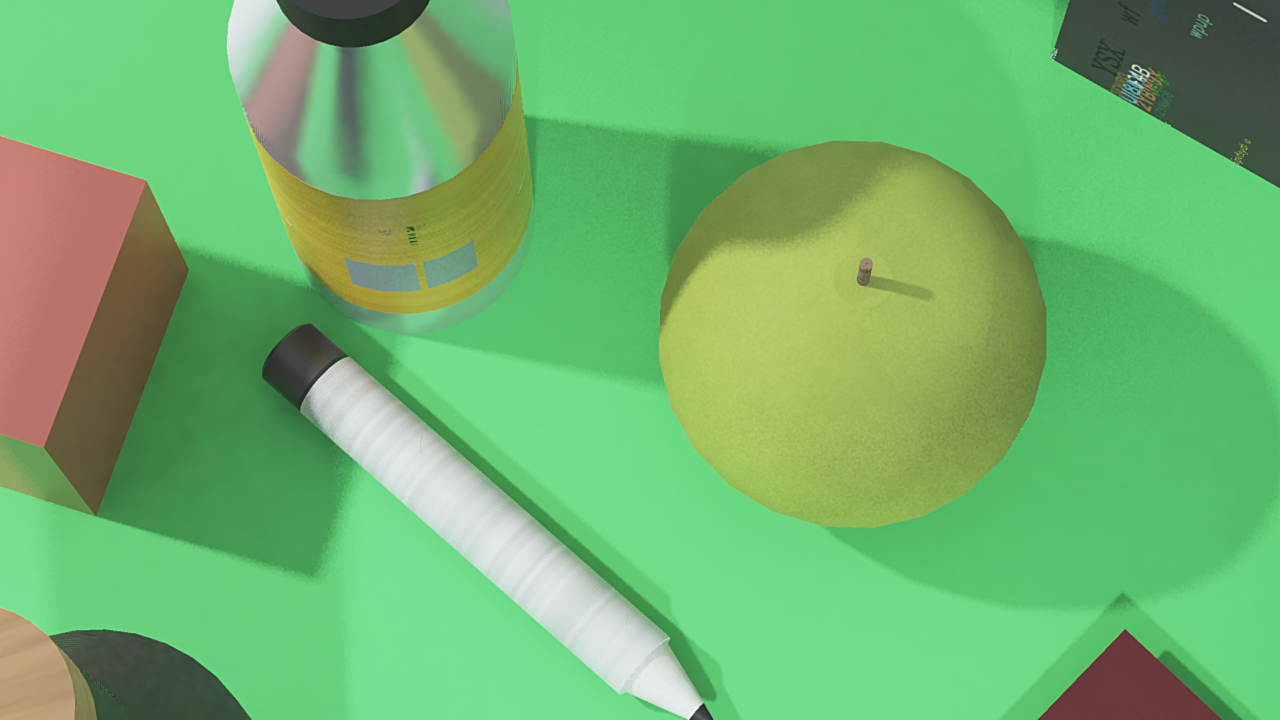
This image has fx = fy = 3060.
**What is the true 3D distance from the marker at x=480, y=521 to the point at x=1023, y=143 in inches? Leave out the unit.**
5.9

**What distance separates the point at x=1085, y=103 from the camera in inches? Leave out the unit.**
27.0

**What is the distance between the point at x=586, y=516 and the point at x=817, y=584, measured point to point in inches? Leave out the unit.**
2.0

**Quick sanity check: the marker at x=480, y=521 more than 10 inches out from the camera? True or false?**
true

